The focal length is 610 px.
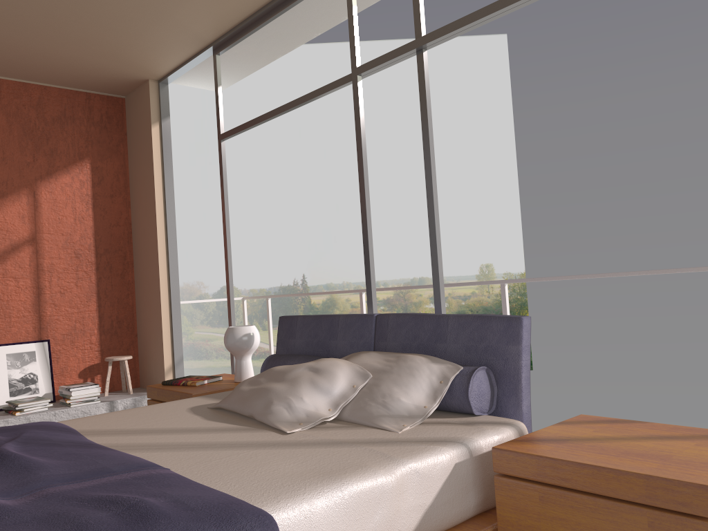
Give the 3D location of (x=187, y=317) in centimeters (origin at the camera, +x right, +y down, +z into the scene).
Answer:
(-608, 188, 2234)

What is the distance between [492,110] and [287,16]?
19.7 meters

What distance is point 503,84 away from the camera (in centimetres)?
2314

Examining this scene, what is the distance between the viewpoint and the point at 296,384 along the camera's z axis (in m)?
2.54

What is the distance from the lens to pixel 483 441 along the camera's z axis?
6.76ft

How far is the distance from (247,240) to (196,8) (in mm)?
18415

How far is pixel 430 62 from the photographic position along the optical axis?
23.1 meters

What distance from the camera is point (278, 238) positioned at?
74.1 feet

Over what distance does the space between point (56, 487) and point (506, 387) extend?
1.60 m

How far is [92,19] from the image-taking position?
174 inches

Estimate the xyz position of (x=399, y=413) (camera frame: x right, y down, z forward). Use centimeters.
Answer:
(17, 56, 230)

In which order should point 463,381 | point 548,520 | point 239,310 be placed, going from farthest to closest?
point 239,310
point 463,381
point 548,520

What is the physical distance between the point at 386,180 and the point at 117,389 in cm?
1784

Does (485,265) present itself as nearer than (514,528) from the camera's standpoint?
No

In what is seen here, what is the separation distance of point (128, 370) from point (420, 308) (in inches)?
695

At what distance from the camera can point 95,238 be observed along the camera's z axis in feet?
19.1

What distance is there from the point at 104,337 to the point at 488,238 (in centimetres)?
1865

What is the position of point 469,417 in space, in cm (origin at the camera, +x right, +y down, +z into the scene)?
(44, 58, 234)

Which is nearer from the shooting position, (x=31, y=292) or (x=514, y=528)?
(x=514, y=528)

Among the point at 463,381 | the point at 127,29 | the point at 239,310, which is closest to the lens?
the point at 463,381

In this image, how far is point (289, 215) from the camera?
74.3 ft

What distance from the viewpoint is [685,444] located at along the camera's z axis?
5.92ft
